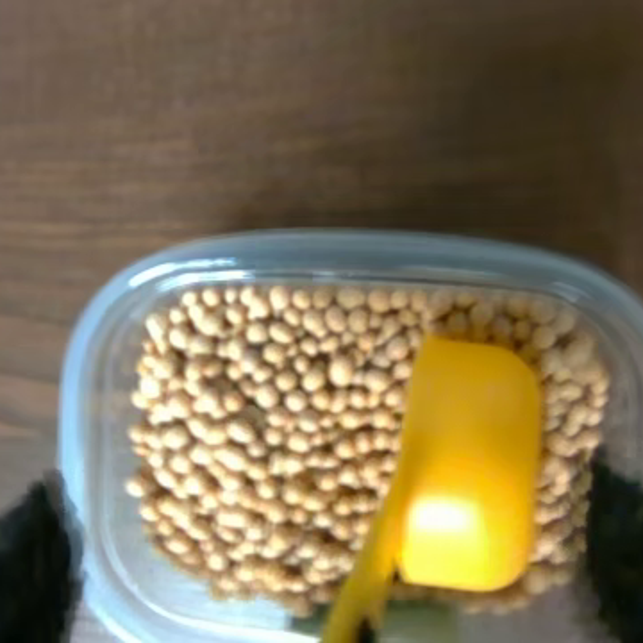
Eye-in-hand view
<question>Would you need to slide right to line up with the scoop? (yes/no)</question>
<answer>yes</answer>
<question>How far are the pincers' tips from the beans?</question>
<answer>0.071 m</answer>
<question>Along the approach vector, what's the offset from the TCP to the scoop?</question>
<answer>0.043 m</answer>
